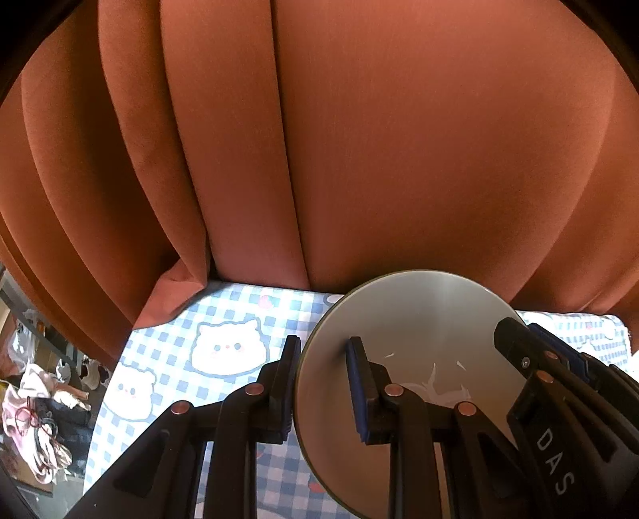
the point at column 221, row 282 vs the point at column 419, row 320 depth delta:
22.2 cm
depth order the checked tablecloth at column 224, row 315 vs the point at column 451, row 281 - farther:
the checked tablecloth at column 224, row 315
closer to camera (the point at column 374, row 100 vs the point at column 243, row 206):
the point at column 374, row 100
